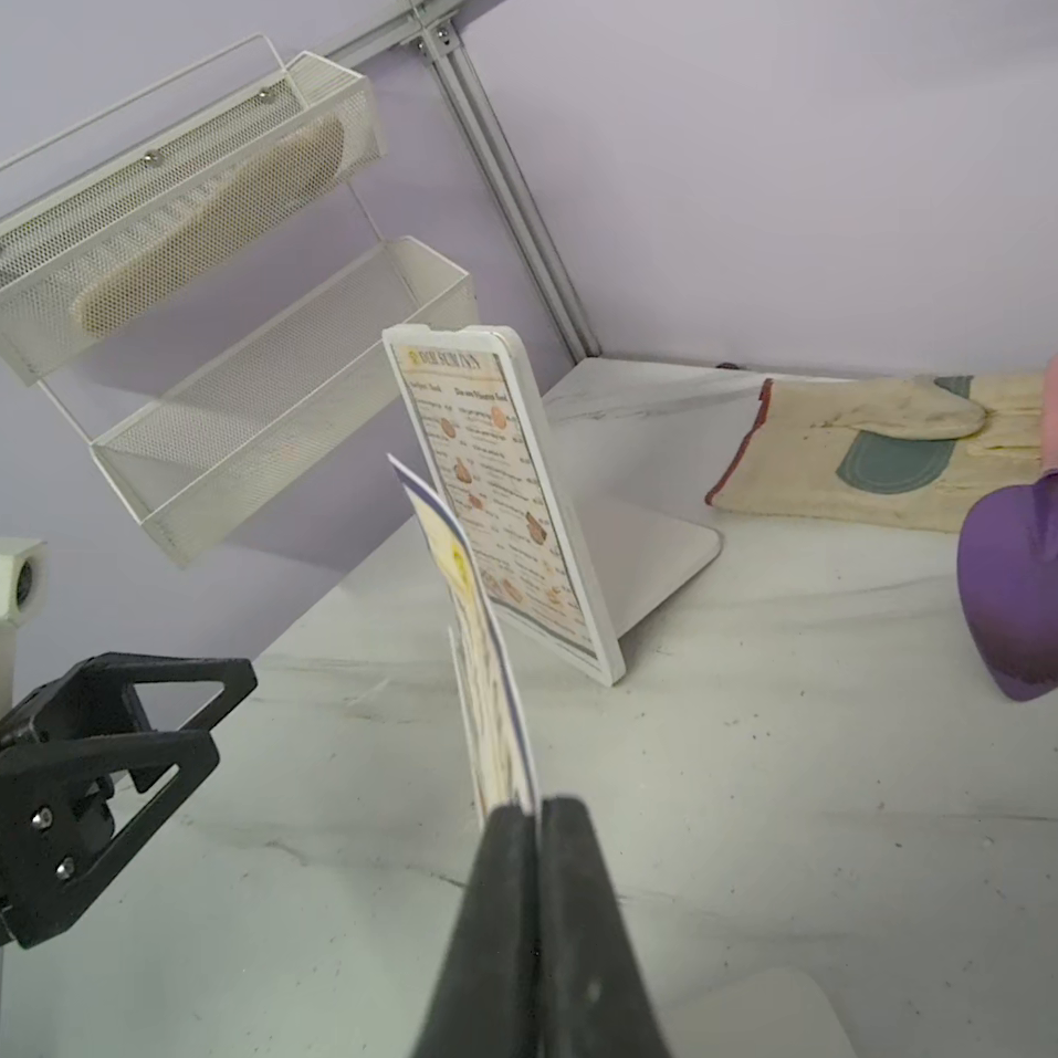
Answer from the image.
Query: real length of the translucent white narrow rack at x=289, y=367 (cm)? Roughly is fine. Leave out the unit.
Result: 35
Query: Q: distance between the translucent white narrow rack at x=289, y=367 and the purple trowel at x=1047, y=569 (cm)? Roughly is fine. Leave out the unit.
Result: 60
